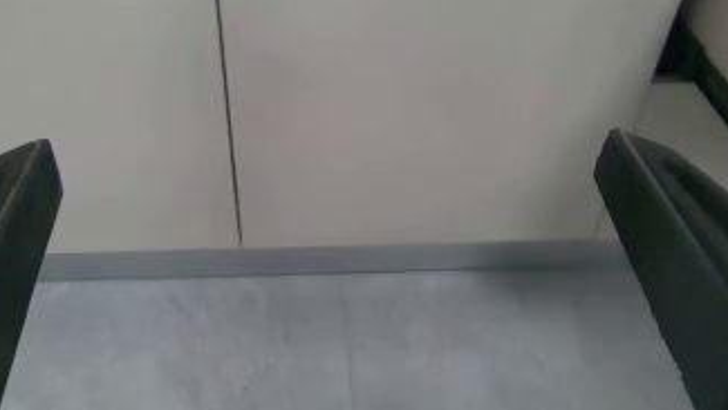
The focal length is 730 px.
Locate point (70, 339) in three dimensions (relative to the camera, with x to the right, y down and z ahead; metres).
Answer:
(-0.400, 0.183, 0.960)

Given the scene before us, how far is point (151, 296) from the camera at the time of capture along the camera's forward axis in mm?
1024

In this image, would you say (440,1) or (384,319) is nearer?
(440,1)

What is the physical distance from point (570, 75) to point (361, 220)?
0.974 ft

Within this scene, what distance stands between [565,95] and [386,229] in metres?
0.270

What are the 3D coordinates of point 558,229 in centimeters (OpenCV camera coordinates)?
(24.3, 3.0, 96.4)

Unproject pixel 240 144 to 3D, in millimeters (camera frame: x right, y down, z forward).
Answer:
(-138, -68, 802)

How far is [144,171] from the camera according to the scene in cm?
81.6

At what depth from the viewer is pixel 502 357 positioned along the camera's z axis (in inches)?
38.61

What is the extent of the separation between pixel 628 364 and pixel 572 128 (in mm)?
342

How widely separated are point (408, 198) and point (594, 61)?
258 mm

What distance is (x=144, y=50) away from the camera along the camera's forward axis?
69.9cm

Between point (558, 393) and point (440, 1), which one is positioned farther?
point (558, 393)

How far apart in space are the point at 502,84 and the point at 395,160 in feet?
0.480

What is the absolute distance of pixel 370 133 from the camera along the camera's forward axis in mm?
812

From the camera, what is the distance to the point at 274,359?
3.152 ft

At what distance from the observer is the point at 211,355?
95.8cm

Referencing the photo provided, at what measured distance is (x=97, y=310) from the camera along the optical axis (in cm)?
100.1

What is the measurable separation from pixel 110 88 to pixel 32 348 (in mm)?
426

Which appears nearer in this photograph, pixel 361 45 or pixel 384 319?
pixel 361 45

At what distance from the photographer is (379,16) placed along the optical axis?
0.705 meters
